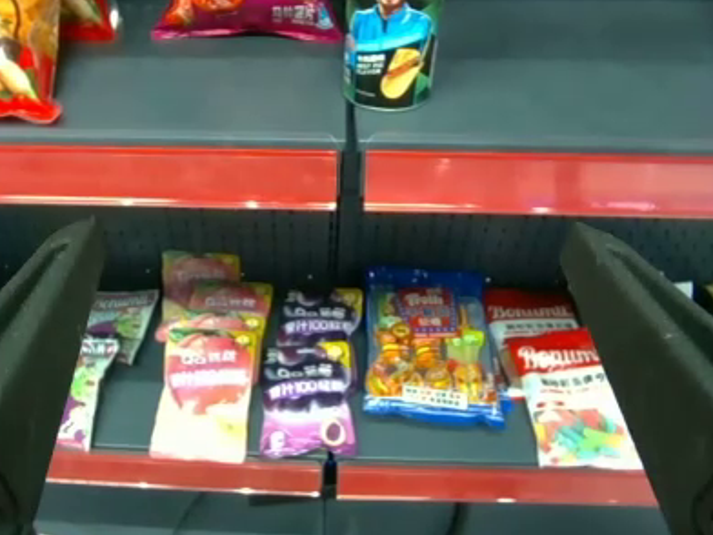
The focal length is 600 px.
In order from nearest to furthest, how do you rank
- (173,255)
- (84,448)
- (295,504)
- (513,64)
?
(513,64) < (84,448) < (173,255) < (295,504)

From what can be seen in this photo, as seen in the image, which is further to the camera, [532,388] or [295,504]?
[295,504]

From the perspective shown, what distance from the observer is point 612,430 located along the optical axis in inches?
28.27

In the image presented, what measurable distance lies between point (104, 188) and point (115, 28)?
227mm

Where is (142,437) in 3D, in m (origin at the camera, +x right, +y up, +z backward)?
(-0.248, -0.199, -0.668)

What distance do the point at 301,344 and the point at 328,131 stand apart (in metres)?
0.416

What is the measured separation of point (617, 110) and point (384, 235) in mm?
425

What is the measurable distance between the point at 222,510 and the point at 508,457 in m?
0.522

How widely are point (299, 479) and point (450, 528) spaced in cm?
46.3

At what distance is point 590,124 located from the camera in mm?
424

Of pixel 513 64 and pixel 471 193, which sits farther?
pixel 513 64

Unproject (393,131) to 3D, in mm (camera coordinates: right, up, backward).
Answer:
(25, 91, -404)

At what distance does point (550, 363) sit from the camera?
752mm

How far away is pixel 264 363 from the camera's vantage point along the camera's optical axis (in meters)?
0.749

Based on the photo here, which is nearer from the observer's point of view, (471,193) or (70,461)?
(471,193)

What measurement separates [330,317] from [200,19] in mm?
421

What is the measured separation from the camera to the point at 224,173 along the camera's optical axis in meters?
0.392

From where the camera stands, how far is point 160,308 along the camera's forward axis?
32.04 inches

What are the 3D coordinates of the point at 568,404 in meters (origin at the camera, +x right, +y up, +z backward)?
(0.248, -0.162, -0.726)

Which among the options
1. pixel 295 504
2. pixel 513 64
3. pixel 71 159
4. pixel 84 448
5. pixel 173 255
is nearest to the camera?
pixel 71 159

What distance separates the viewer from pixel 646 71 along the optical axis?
0.505 meters

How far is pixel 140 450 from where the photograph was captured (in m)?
0.657

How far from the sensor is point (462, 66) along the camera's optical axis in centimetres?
50.0
